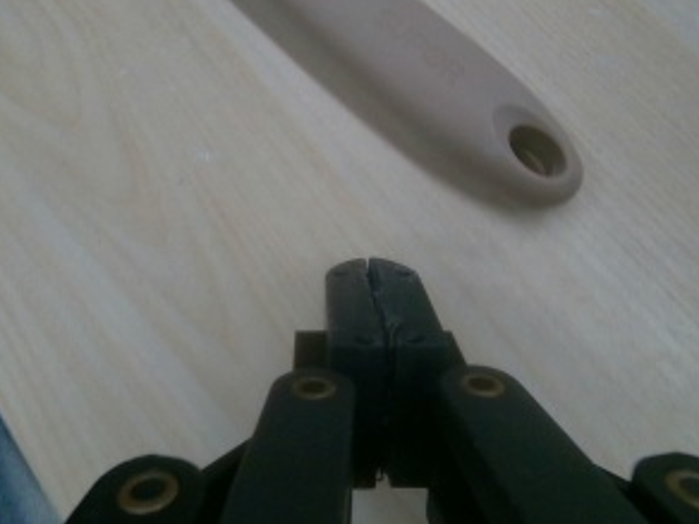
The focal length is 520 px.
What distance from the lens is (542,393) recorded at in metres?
0.122

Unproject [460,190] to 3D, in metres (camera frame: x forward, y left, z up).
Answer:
(0.130, -0.027, 0.018)

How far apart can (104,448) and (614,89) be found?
0.157m

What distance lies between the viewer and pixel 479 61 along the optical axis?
0.132 metres

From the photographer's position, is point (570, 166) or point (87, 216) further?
point (87, 216)

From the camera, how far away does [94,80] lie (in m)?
0.149

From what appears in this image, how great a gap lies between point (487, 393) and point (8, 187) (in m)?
0.148

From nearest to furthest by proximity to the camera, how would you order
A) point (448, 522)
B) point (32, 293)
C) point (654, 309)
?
point (448, 522) < point (654, 309) < point (32, 293)

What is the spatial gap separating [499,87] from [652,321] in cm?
6.5

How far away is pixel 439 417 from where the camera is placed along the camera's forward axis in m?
0.071

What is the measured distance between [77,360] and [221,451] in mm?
48

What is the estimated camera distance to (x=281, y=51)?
0.465 feet

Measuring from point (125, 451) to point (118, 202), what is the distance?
0.068 m

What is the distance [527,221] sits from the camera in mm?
127

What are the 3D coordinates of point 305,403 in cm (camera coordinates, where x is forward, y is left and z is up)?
(6.7, 0.6, -1.8)

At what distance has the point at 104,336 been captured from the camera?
0.452ft

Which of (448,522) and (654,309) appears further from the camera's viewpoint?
(654,309)

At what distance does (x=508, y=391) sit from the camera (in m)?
0.071

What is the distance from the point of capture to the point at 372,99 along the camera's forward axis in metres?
0.136

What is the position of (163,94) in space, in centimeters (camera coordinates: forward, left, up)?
(14.5, 5.3, 4.8)

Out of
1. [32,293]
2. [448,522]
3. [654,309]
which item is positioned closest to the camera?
[448,522]

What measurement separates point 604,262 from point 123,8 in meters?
0.149
